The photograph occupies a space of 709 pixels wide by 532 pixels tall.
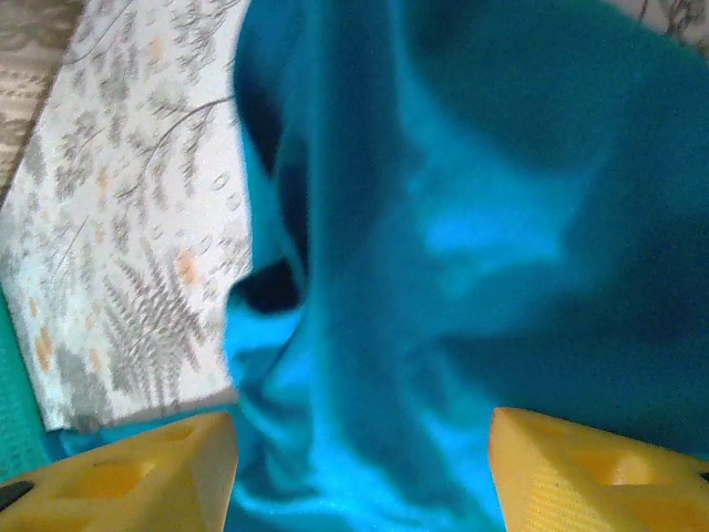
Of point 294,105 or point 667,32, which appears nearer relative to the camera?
point 667,32

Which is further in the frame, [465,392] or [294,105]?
[294,105]

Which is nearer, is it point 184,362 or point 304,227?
point 304,227

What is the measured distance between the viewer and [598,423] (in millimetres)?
88

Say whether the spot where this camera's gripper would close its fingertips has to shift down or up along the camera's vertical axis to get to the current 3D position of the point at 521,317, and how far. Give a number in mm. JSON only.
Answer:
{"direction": "up", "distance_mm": 24}

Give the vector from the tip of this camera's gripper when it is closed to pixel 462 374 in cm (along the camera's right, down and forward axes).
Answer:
(2.5, -0.9, 1.3)

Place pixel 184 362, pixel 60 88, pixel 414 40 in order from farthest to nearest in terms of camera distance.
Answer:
pixel 60 88, pixel 184 362, pixel 414 40

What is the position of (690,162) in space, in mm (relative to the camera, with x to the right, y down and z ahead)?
(57, -18, 73)

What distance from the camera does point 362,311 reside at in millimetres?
119

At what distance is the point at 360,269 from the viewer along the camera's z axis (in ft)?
0.38

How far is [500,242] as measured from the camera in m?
0.10

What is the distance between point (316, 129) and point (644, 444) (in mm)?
96

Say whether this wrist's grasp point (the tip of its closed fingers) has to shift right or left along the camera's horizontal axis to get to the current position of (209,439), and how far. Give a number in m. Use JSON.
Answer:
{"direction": "left", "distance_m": 0.028}

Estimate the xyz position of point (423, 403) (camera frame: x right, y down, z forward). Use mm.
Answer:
(18, 37, 115)

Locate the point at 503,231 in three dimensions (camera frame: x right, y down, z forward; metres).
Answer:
(0.032, -0.008, 0.095)

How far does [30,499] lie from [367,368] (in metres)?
0.08

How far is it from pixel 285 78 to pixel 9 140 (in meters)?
0.34

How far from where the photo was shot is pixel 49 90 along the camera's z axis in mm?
300

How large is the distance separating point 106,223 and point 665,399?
10.98 inches

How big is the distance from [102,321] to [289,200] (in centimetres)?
23.8

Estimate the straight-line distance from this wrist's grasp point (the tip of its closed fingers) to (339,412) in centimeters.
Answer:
3.2

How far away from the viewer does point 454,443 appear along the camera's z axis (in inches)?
4.41

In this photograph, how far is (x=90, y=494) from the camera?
0.07 metres

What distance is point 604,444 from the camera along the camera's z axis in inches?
2.83

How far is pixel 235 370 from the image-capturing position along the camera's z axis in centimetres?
16.0

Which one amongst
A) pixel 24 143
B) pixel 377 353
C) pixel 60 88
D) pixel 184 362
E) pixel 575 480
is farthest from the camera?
pixel 24 143

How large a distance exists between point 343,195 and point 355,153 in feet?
0.04
